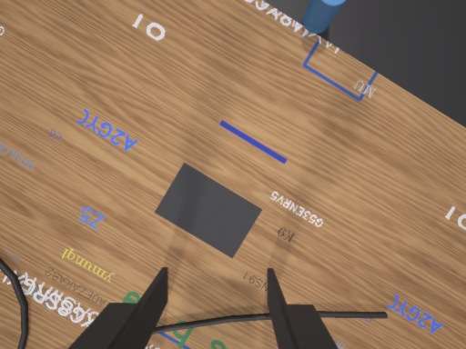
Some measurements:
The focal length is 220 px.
Operator: How far is the cylinder from the end of the gripper fingers? Answer in centimeters. Format: JSON
Robot: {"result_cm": 17.8}
